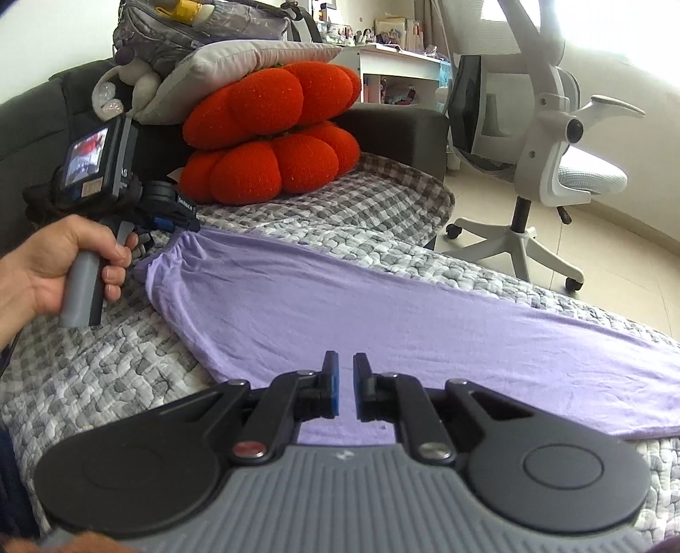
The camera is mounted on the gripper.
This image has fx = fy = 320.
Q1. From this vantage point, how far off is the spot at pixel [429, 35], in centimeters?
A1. 147.2

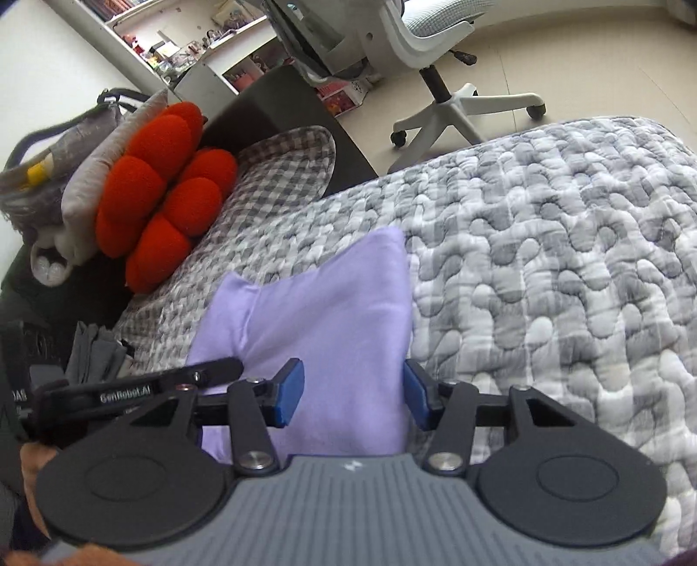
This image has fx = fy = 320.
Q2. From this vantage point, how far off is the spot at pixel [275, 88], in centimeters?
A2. 57.4

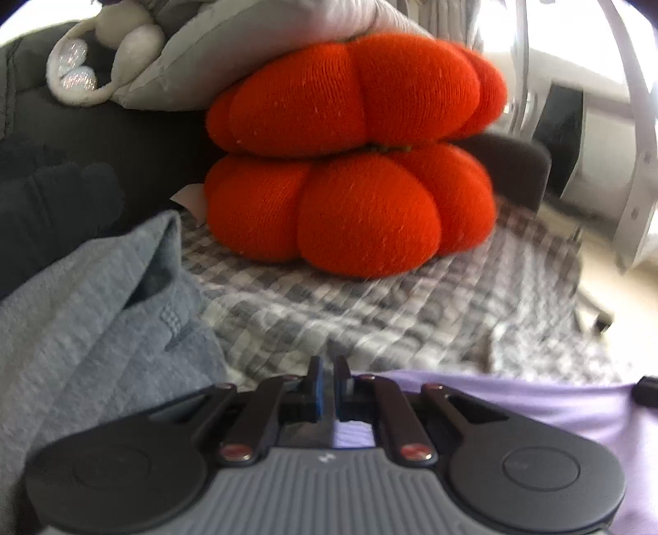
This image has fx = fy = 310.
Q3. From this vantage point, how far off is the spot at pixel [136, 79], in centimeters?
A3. 26.7

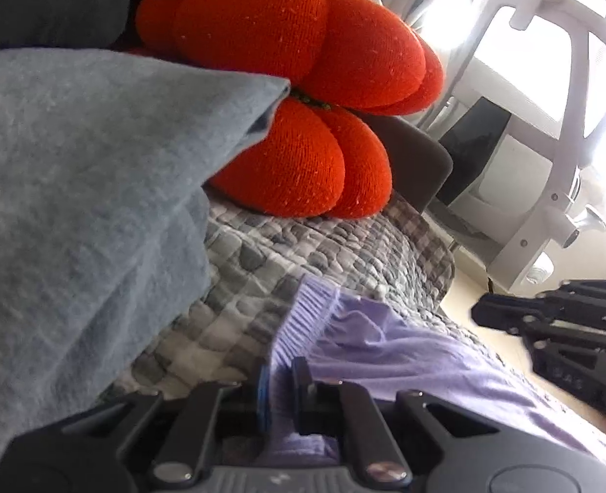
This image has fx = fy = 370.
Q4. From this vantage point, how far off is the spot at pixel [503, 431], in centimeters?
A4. 6.7

